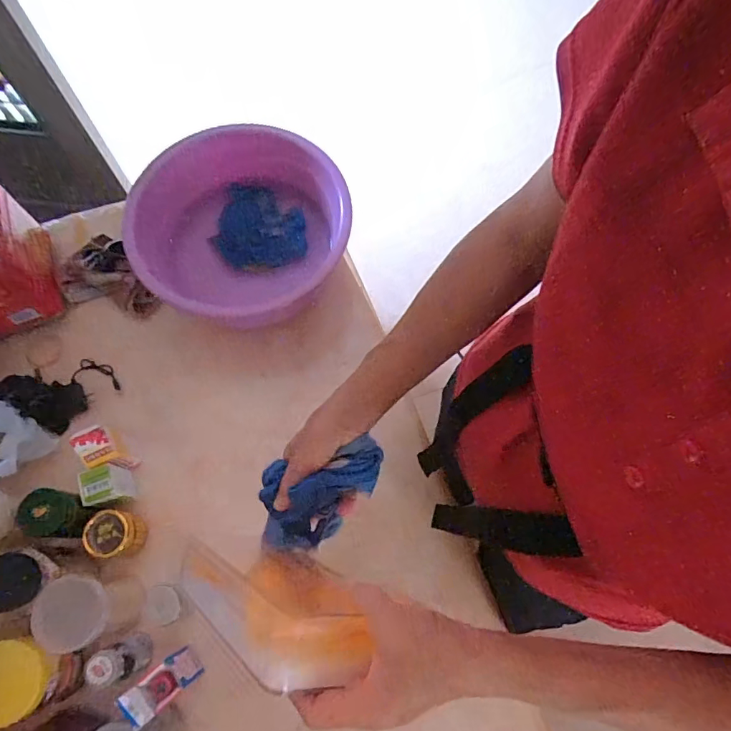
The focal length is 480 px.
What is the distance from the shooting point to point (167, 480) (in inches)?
27.33

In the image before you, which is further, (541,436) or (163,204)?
(163,204)

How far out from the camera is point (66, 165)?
112.0 cm

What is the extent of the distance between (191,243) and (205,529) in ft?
1.528

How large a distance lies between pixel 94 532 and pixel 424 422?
0.476 m

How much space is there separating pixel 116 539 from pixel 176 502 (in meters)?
0.103

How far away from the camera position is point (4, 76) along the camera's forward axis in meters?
0.890

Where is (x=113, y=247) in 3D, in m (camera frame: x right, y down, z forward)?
(-0.416, -0.190, 0.783)

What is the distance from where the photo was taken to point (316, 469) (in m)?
0.451

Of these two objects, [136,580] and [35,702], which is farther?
[136,580]

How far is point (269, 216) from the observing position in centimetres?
80.1

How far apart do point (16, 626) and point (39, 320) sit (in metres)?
0.465

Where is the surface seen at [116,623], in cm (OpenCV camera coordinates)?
(-33.1, 34.4, 58.8)

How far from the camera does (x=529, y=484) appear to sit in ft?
1.188

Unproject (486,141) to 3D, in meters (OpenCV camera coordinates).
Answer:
(0.269, -0.495, 1.135)

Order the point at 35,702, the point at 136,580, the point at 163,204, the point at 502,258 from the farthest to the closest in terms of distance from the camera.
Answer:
the point at 163,204
the point at 136,580
the point at 35,702
the point at 502,258

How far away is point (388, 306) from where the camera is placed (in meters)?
1.402

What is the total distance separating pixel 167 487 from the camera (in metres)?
0.693

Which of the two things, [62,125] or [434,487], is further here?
[62,125]

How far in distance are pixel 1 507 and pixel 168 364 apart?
0.985 feet

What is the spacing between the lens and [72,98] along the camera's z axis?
3.104ft

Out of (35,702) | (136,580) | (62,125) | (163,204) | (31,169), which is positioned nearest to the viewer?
(35,702)

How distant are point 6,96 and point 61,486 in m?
0.789
